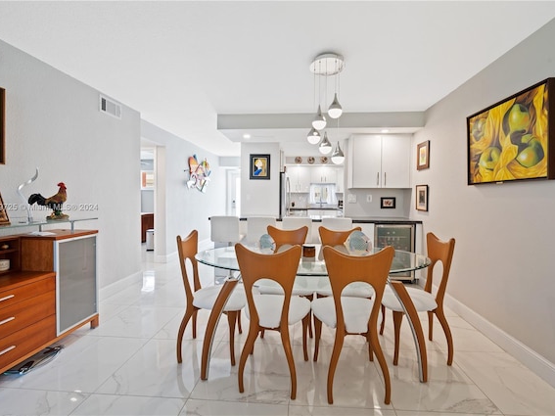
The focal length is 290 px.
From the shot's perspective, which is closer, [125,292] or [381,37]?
[381,37]

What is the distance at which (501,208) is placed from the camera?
245 centimetres

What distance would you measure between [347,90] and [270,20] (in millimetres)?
1571

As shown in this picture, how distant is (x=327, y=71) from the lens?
271cm

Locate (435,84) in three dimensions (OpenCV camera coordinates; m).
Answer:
(1.73, -1.35, 3.11)

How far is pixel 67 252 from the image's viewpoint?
2.53m

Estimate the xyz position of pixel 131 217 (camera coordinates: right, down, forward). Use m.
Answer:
(-2.11, 0.14, 4.25)

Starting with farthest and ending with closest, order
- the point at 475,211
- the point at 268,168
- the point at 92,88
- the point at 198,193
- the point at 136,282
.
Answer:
1. the point at 198,193
2. the point at 268,168
3. the point at 136,282
4. the point at 92,88
5. the point at 475,211

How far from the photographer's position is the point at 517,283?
2.26 meters

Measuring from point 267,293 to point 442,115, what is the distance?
302 centimetres

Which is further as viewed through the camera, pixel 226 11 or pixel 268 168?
pixel 268 168

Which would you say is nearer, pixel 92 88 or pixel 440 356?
pixel 440 356

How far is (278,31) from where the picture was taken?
2.15 m

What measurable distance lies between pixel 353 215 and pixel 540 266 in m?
3.02

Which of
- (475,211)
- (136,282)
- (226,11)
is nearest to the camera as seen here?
(226,11)

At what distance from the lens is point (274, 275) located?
1.72 m

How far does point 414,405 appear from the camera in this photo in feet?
5.68

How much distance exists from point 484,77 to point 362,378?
2.88 meters

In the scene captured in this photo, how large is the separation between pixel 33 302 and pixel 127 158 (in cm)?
241

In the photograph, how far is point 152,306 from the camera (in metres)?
3.36

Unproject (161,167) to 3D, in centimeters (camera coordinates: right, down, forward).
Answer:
(-220, -77, 558)

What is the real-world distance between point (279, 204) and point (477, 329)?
142 inches

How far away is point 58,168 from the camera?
299 cm
